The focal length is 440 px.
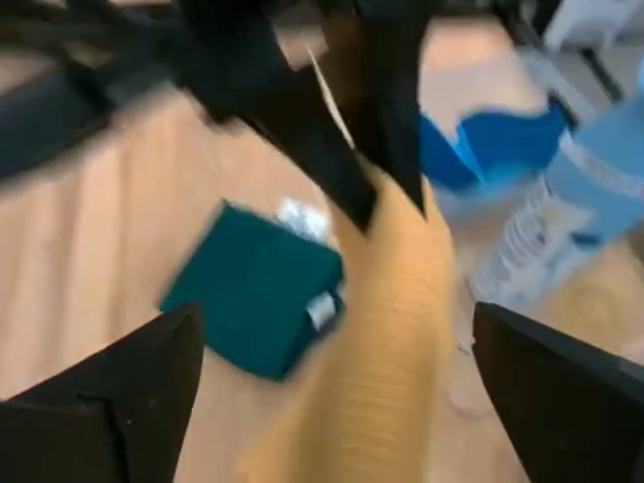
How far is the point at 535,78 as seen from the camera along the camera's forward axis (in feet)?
1.801

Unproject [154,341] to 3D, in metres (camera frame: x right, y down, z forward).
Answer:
(-0.030, 0.018, 0.077)

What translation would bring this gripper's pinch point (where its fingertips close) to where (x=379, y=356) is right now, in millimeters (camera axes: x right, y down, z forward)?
(9, 10, 1)

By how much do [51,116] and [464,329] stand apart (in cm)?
35.5

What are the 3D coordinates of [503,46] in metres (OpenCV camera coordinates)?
(0.238, -0.257, 0.583)

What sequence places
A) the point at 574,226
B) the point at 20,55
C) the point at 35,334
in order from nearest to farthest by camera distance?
1. the point at 574,226
2. the point at 35,334
3. the point at 20,55

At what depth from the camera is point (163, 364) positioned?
7.6cm

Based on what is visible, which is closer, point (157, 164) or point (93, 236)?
point (93, 236)

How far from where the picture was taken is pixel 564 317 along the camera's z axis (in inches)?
15.23

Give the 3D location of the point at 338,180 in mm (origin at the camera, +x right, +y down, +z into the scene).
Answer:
(5, -17, 123)

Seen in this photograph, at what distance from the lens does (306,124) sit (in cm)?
11.2

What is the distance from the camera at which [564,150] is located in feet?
0.844

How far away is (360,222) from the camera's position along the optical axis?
0.131 m

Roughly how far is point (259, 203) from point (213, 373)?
17.1cm

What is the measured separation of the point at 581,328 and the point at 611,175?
0.642 ft

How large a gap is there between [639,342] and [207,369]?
36.3 cm

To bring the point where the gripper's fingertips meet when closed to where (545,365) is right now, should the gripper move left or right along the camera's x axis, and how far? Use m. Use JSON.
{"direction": "right", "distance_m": 0.035}

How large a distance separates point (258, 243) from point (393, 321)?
285 mm

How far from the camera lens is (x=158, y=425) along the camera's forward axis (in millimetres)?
76

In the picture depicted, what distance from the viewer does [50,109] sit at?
0.088 meters

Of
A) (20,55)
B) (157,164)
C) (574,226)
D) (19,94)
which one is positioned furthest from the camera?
(20,55)

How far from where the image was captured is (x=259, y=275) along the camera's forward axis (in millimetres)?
372

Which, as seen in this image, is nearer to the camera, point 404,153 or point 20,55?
point 404,153

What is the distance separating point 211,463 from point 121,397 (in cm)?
29.0

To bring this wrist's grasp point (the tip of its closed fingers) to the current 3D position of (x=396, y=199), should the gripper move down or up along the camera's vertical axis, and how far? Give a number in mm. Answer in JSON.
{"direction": "up", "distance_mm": 32}

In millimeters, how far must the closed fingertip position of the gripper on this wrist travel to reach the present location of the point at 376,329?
11

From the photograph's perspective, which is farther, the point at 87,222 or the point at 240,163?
the point at 240,163
